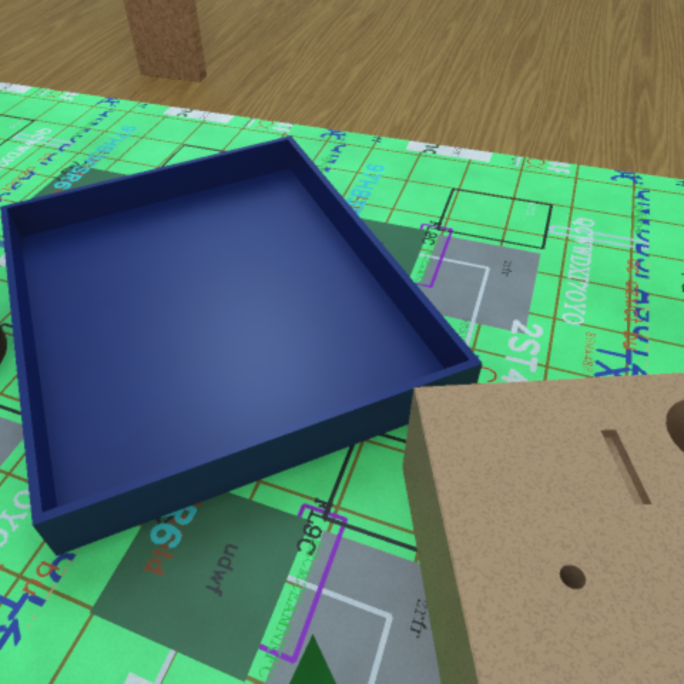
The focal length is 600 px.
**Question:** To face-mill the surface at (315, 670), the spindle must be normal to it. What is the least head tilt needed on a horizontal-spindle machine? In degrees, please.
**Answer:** 11 degrees

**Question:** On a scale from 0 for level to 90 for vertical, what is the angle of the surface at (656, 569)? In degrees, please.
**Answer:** 0 degrees

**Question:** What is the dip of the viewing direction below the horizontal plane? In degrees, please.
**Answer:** 47 degrees

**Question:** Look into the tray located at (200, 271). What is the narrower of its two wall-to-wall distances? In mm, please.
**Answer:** 158 millimetres

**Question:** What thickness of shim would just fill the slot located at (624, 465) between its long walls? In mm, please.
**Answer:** 4 millimetres

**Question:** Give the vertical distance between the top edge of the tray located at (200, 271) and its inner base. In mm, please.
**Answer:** 19 millimetres

